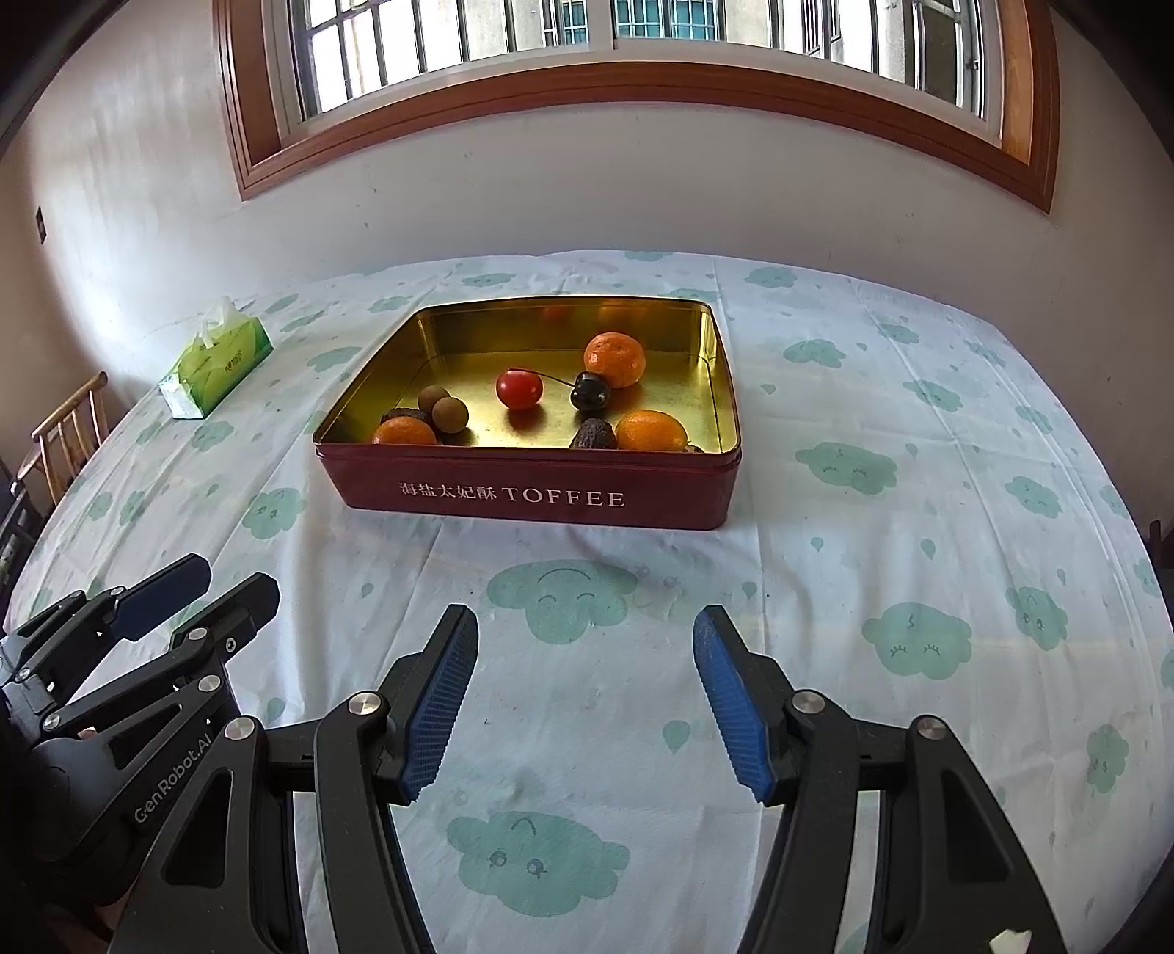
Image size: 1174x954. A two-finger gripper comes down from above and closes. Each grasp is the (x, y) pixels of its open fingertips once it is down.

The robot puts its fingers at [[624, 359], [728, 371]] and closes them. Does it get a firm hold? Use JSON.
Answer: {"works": false, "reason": "finger_hits_object"}

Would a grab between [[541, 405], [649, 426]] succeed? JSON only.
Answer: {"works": false, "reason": "slips"}

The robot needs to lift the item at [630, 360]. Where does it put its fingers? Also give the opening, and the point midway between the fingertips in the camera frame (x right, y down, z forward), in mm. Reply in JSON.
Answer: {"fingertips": [[554, 377], [676, 383]], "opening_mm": 86, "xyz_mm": [21, -83, 308]}

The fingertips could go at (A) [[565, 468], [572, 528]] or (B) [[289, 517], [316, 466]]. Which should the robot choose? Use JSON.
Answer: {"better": "A", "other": "slips"}

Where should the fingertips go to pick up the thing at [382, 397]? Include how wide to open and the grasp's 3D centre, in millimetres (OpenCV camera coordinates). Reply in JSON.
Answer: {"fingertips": [[688, 412], [754, 417]], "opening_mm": 41, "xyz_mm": [82, -50, 259]}

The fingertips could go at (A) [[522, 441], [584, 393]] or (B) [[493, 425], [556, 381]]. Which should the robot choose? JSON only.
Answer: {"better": "B", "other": "misses"}

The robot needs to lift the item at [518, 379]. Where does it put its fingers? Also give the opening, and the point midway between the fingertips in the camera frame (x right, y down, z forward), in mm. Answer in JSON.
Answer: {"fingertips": [[482, 402], [561, 397]], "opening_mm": 55, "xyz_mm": [-44, -68, 304]}

